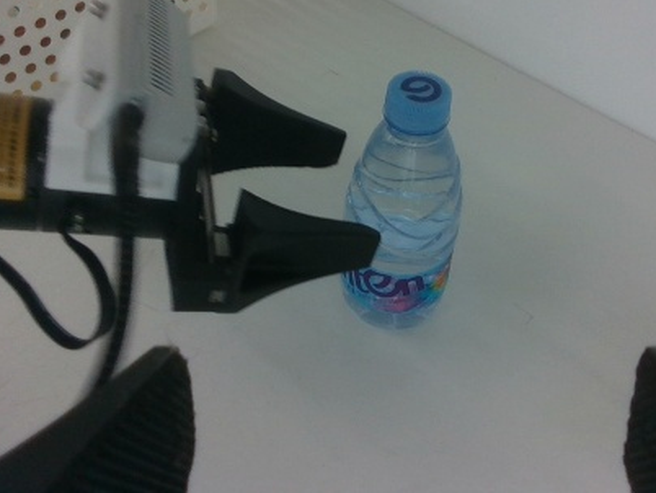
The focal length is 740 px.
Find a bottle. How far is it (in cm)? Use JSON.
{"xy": [407, 216], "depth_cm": 36.2}
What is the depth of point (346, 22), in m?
0.67
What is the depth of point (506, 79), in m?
0.63
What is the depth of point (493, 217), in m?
0.52
